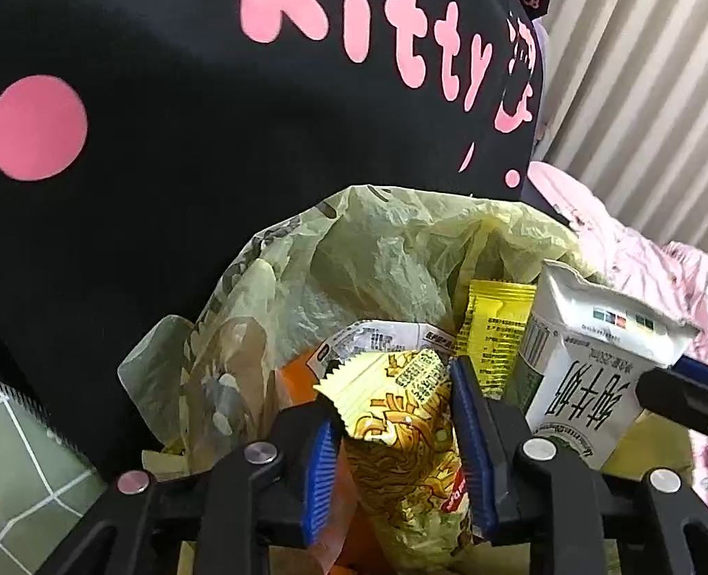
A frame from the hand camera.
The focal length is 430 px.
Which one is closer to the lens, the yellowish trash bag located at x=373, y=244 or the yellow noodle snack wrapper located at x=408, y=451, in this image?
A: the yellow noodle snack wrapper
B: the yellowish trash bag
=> A
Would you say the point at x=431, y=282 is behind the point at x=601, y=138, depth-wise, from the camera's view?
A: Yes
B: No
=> B
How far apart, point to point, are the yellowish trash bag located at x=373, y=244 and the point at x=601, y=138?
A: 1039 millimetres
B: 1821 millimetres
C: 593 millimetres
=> B
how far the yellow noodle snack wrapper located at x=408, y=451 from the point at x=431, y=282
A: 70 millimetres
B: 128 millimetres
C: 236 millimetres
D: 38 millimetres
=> B
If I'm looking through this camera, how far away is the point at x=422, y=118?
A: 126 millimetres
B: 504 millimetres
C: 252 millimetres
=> C
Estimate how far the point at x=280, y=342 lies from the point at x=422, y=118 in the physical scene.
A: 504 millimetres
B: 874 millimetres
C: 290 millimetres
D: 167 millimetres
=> D
